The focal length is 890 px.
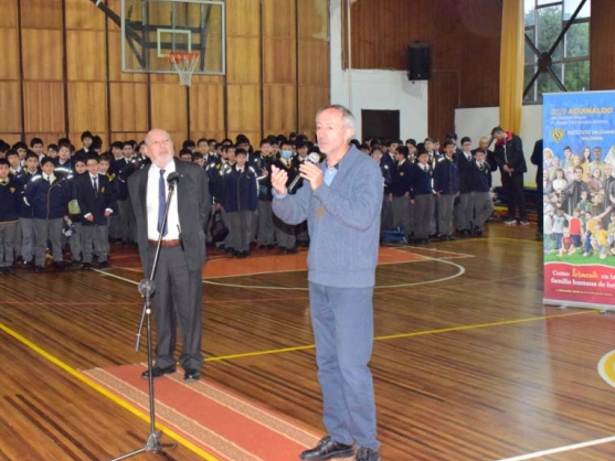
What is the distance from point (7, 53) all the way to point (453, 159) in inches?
381

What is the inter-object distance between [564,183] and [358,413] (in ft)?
19.6

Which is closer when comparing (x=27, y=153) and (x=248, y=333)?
(x=248, y=333)

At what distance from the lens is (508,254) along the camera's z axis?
1508 centimetres

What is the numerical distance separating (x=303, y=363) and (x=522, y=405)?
6.66 ft

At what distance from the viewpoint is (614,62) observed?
21.1 metres

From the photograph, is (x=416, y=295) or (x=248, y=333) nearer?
(x=248, y=333)

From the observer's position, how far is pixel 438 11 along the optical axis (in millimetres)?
24924

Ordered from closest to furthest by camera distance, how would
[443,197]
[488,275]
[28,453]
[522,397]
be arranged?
1. [28,453]
2. [522,397]
3. [488,275]
4. [443,197]

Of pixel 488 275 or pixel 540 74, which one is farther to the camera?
pixel 540 74

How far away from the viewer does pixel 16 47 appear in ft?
62.2

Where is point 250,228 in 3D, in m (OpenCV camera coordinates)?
(-0.99, -0.03, 15.33)

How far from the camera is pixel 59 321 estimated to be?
9665 millimetres

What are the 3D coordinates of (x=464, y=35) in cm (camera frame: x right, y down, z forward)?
(443, -551, 2529)

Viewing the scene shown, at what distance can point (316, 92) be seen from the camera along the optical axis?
2297cm

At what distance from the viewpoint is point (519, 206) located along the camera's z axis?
64.8 feet

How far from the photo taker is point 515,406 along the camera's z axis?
651 centimetres

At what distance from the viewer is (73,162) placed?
14.7 meters

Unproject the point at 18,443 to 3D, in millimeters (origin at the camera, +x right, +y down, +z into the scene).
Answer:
(-1851, 1367, 5659)

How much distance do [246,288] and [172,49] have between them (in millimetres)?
7793

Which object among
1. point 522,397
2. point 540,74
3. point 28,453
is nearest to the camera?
point 28,453

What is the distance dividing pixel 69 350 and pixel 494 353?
3.93m

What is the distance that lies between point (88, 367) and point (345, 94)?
16680 mm
